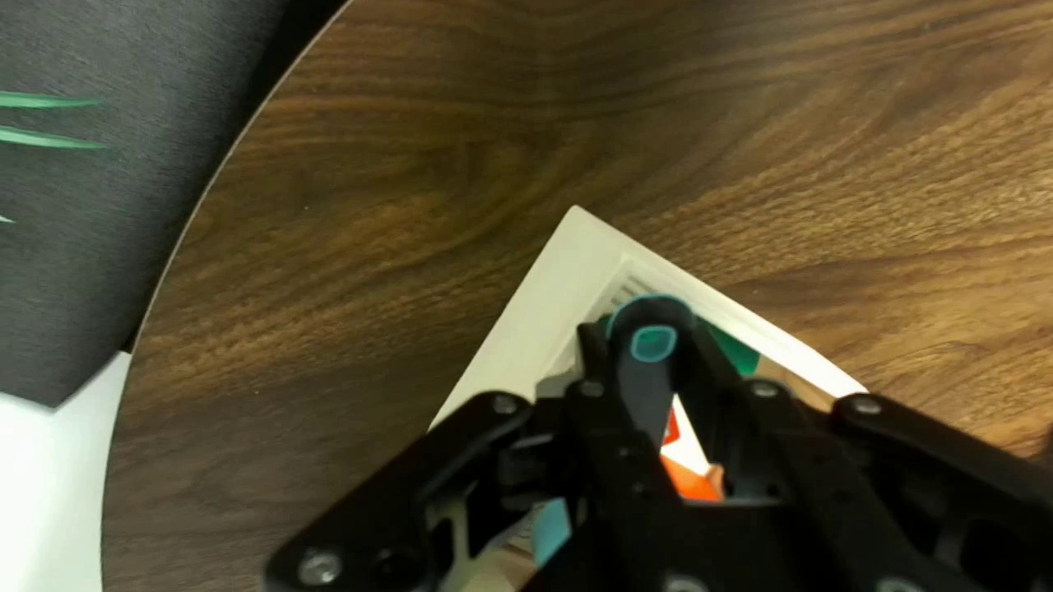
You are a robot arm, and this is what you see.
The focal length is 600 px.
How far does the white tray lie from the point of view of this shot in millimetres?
227 mm
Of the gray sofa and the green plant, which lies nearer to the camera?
the green plant
